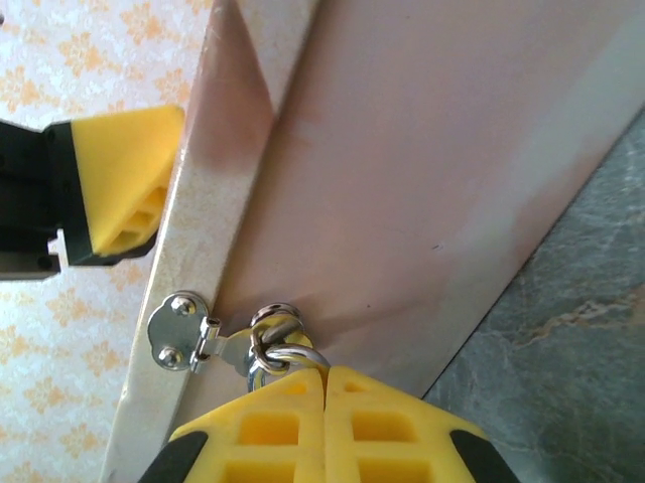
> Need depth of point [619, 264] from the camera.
78 millimeters.
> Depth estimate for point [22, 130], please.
159 millimeters.
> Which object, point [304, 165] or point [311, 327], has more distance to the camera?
Point [311, 327].
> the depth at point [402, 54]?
67 millimeters.
